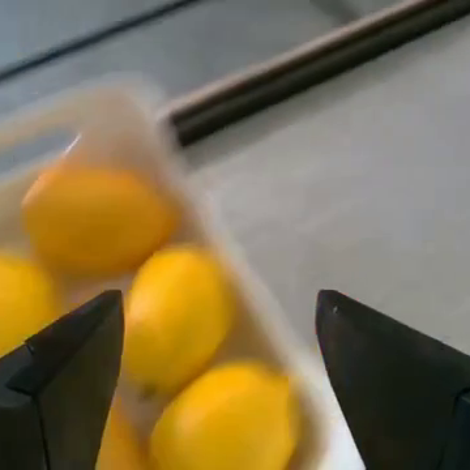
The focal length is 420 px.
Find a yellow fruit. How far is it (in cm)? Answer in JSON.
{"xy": [229, 424], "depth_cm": 15.1}
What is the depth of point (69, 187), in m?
0.20
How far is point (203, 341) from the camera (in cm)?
17.5
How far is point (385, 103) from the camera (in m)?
0.29
